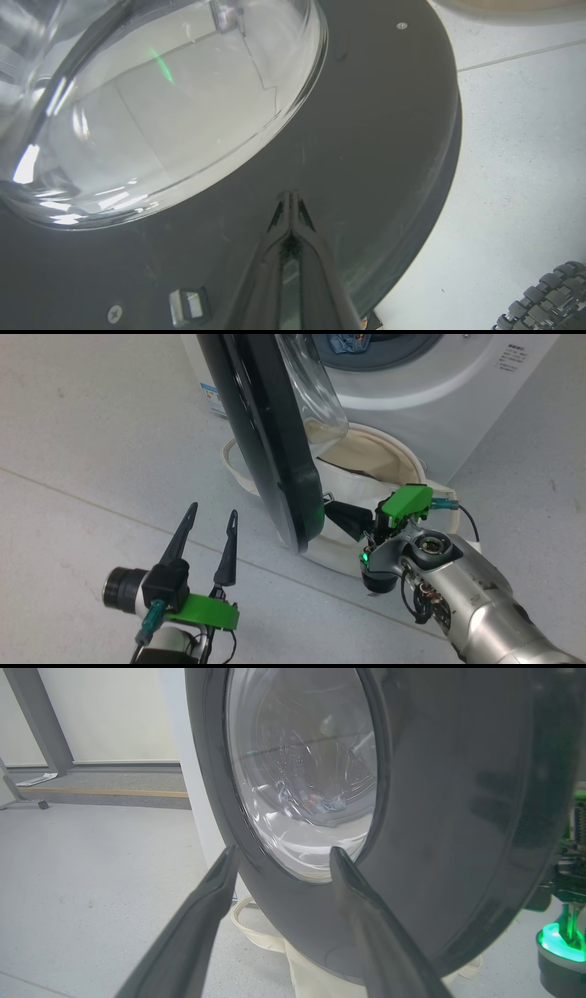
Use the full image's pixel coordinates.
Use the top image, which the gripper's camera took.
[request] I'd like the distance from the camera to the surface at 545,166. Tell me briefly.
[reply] Estimated at 38.0 cm.
